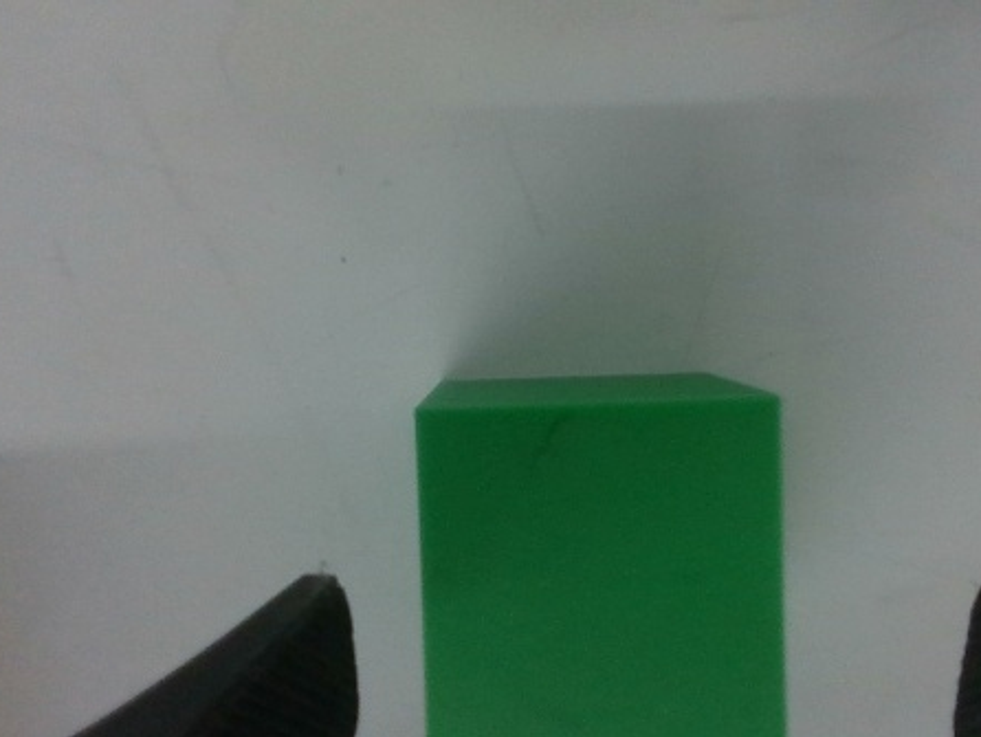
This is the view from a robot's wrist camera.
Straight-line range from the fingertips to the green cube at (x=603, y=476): 28 millimetres.
